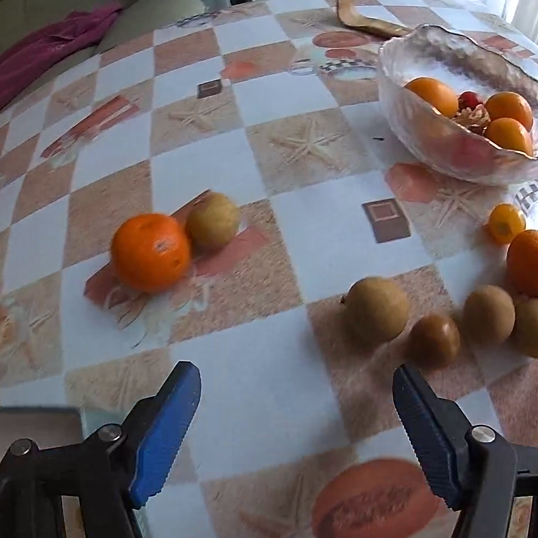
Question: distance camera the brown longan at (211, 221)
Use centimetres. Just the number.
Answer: 14.3

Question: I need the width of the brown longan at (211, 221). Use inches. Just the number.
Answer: 1.0

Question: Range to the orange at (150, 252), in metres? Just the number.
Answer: 0.131

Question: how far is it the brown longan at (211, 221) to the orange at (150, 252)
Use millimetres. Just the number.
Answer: 30

